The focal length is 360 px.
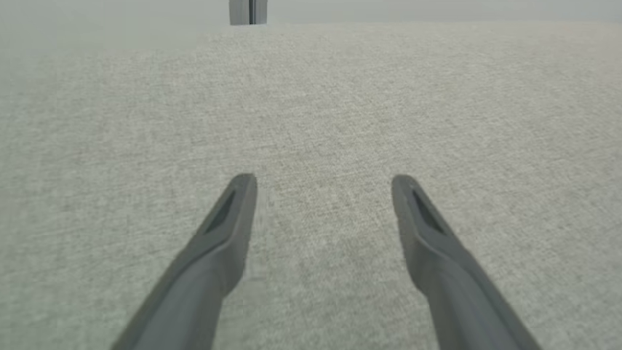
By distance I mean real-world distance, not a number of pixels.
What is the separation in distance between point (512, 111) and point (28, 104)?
0.261m

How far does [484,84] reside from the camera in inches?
8.90

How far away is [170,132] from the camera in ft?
0.550

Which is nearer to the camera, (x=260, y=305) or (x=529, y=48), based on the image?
(x=260, y=305)

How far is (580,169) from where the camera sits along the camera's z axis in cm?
16.9

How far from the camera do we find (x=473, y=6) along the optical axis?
0.687 metres

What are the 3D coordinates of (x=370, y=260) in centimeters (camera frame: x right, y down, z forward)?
(2.1, 3.0, 12.5)

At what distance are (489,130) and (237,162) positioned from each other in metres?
0.132

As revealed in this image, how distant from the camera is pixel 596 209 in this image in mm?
151

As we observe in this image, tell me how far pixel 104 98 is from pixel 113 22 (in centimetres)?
41.2

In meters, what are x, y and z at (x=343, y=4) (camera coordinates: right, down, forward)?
(0.057, -0.301, 0.614)

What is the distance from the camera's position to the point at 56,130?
0.165 m

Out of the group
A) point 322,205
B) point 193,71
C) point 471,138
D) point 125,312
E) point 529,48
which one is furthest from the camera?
point 529,48

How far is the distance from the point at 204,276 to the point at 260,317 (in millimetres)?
39

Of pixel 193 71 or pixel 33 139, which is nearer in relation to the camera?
pixel 33 139

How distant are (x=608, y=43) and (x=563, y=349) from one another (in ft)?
1.188

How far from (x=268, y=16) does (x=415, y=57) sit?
0.418 metres

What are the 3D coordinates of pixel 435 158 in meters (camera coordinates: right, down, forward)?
(0.059, -0.008, 0.166)

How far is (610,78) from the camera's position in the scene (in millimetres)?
255

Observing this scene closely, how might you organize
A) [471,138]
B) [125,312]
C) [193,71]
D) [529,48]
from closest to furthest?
[125,312]
[471,138]
[193,71]
[529,48]

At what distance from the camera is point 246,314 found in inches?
4.30

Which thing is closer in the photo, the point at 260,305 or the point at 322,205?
the point at 260,305

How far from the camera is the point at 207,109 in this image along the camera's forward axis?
18.2 cm
